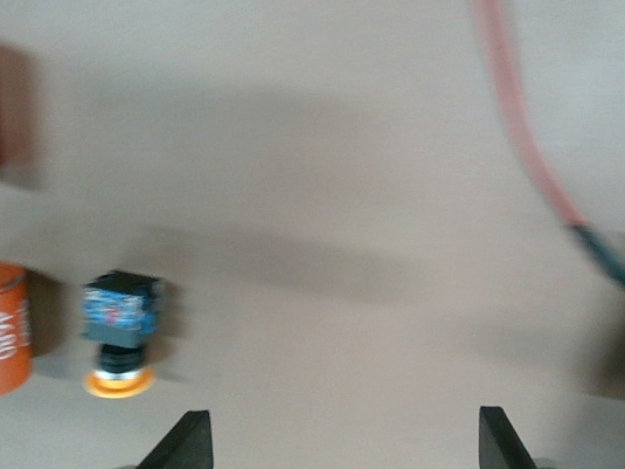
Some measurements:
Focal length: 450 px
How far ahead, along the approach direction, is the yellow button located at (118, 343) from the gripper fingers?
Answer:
about 125 millimeters
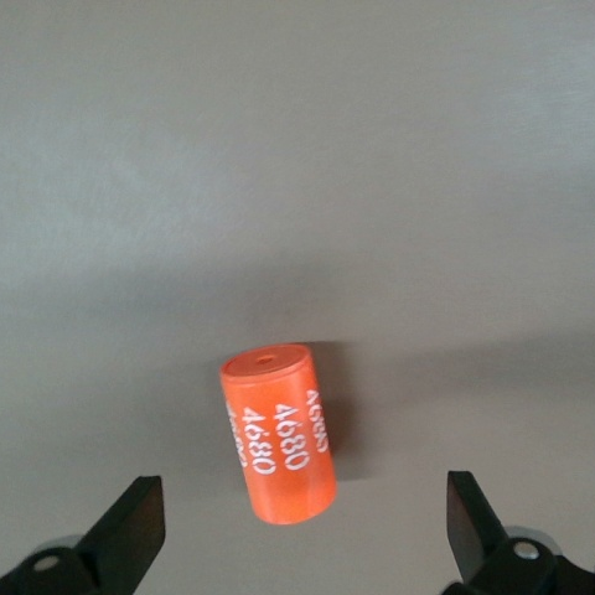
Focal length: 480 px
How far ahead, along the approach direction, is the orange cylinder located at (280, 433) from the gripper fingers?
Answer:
about 59 millimeters
